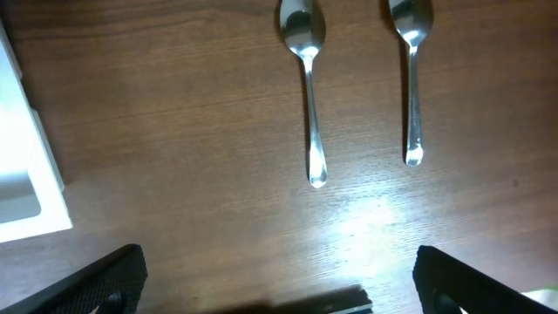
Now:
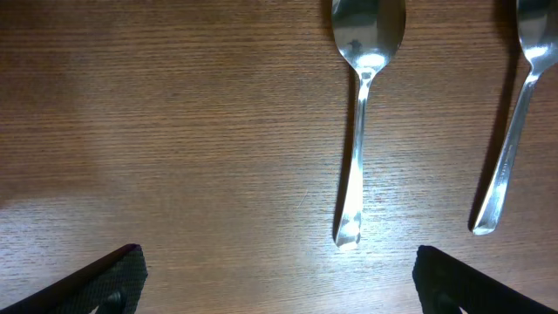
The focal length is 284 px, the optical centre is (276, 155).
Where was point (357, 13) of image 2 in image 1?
[296, 24]
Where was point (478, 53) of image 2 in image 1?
[378, 40]
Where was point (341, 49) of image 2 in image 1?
[291, 47]
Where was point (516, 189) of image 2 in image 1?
[430, 129]
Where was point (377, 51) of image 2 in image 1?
[311, 44]
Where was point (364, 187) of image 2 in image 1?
[323, 138]
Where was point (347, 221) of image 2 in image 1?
[315, 163]
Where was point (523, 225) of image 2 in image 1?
[442, 156]
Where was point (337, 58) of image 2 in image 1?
[290, 53]
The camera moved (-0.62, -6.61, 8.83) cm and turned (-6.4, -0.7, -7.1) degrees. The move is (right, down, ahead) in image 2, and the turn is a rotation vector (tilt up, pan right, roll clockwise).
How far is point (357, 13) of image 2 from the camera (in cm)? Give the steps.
In image 1: (296, 24)
Lens distortion: small
Corrected for the turn = (296, 24) rotated by (6.4, 0.7, 7.1) degrees = (320, -13)
Shift in x = 320 - 357 = -37 px
Pixels from centre = 320 - 276 = 44 px
Depth = (focal length × move right - pixels from centre × move ahead) / shift = (284 × (-0.62) - 44 × 8.83) / (-37) = (-176.08 - 388.52) / (-37) = -564.6 / (-37) = 15.3 cm
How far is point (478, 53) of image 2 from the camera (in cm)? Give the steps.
In image 1: (378, 40)
Lens distortion: small
Corrected for the turn = (378, 40) rotated by (6.4, 0.7, 7.1) degrees = (404, 15)
Shift in x = 404 - 478 = -74 px
Pixels from centre = 404 - 276 = 128 px
Depth = (focal length × move right - pixels from centre × move ahead) / shift = (284 × (-0.62) - 128 × 8.83) / (-74) = (-176.08 - 1130.24) / (-74) = -1306.32 / (-74) = 17.7 cm
